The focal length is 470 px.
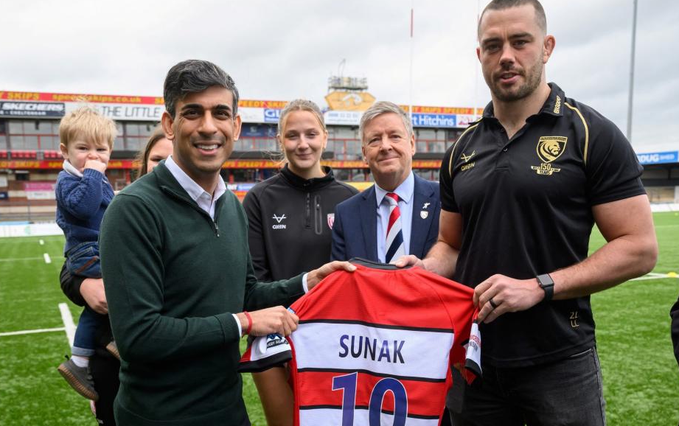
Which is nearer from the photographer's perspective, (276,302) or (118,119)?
(276,302)

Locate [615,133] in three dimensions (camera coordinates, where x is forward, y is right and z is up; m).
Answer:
(1.91, 1.13, 0.33)

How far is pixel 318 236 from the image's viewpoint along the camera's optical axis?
2908 mm

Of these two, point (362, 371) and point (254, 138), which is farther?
point (254, 138)

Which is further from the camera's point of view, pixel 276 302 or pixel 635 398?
pixel 635 398

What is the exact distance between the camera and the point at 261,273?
2.89 metres

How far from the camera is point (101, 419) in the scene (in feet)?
8.84

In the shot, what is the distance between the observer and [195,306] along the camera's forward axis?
179 centimetres

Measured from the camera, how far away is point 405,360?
78.8 inches

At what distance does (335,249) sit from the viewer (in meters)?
2.72

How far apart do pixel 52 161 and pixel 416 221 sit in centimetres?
4149

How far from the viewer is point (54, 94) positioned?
36.2m

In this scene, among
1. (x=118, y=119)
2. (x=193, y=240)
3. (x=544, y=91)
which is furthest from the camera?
(x=118, y=119)

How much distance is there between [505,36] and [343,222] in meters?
1.26

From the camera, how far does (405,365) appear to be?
200 cm

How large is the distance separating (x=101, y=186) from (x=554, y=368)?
8.14ft

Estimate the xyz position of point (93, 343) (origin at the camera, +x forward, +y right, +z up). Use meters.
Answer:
(2.69, -1.41, -0.75)

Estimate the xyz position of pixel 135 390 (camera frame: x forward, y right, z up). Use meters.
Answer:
(1.75, -0.76, -0.67)

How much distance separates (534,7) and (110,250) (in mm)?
1925

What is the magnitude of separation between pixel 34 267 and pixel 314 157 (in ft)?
41.1

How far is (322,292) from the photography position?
208 cm

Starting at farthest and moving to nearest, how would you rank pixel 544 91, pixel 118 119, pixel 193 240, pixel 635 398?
pixel 118 119 → pixel 635 398 → pixel 544 91 → pixel 193 240

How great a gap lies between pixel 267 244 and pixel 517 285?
156 cm
